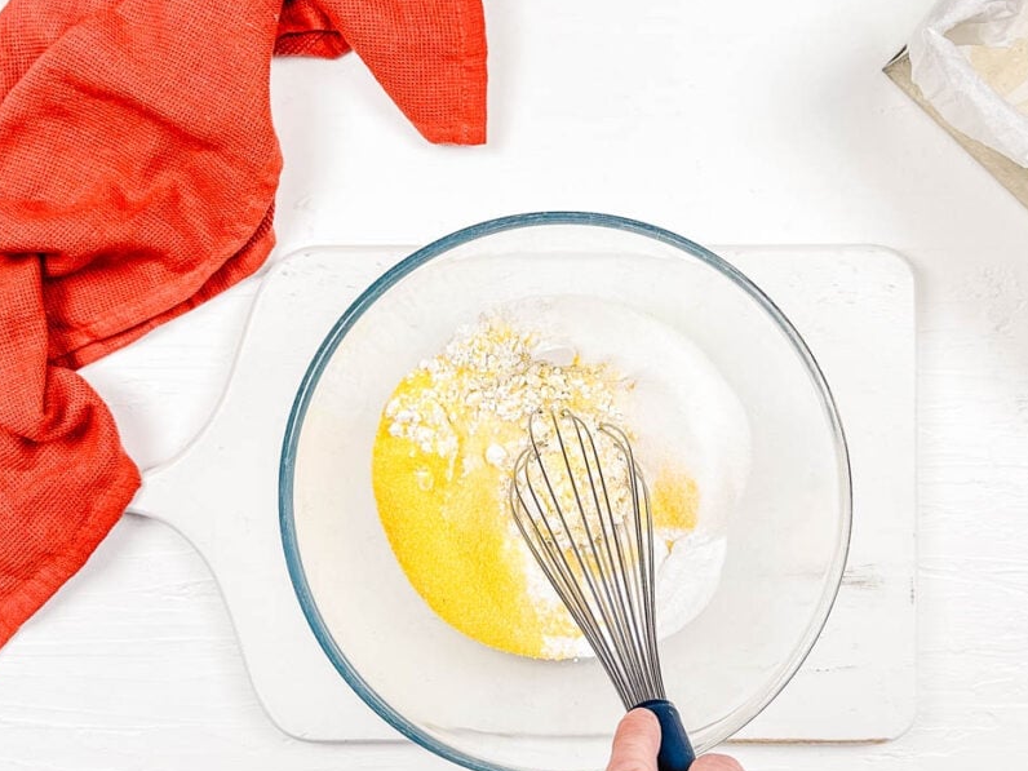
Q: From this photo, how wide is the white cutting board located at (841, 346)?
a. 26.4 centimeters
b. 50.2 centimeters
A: a. 26.4 centimeters
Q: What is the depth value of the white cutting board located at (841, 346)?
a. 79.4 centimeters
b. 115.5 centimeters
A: a. 79.4 centimeters
